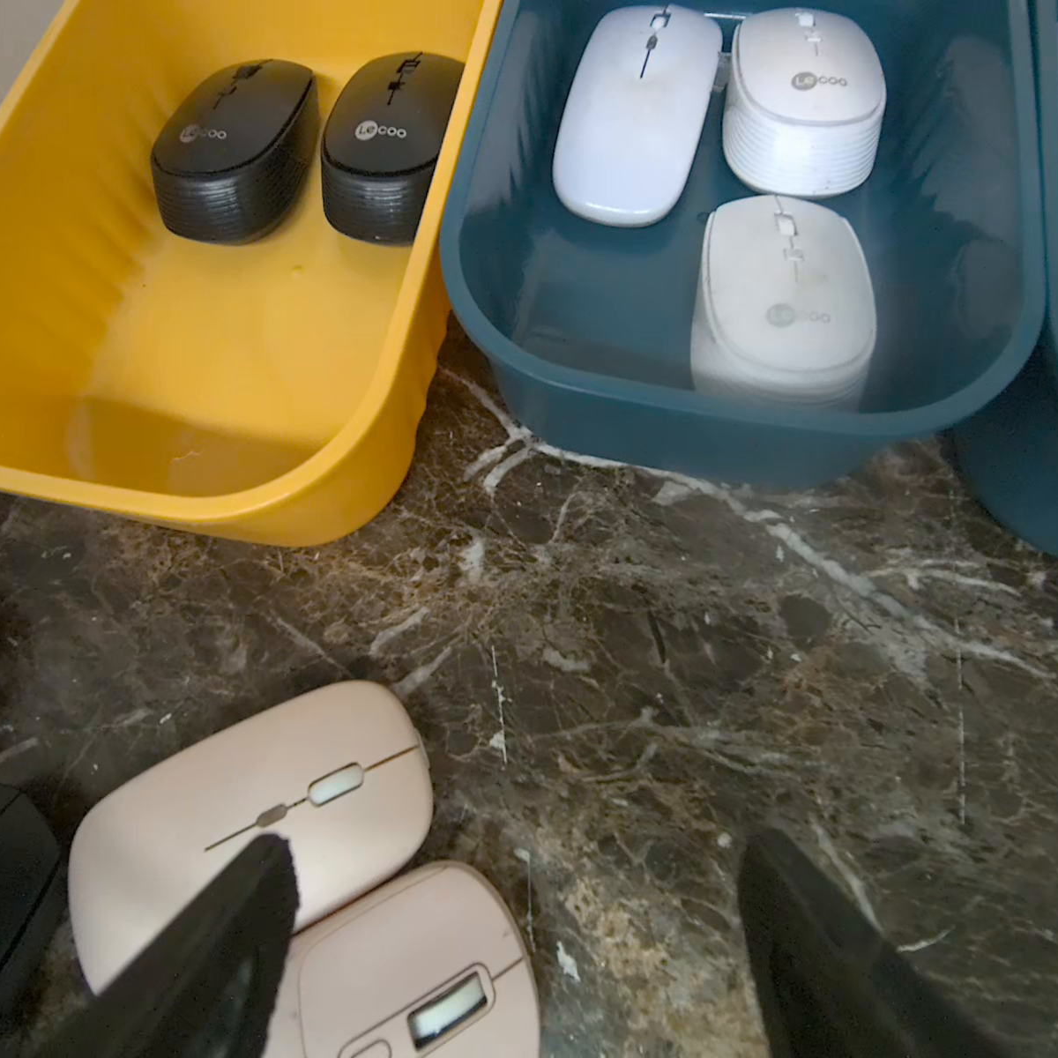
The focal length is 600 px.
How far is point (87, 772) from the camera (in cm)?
19.8
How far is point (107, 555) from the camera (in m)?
0.22
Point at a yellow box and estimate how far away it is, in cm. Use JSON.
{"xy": [105, 365], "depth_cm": 24.4}
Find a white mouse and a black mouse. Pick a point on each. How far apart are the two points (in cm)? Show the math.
White mouse: pixel (640, 90), depth ≈ 23.8 cm
Black mouse: pixel (388, 122), depth ≈ 23.5 cm
Difference in the image plane ≈ 10.1 cm
Depth difference = 23.8 − 23.5 = 0.3 cm
Total distance = √(difference in the image plane² + depth difference²) = √(10.1² + 0.3²) = 10.1 cm
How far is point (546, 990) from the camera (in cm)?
17.0
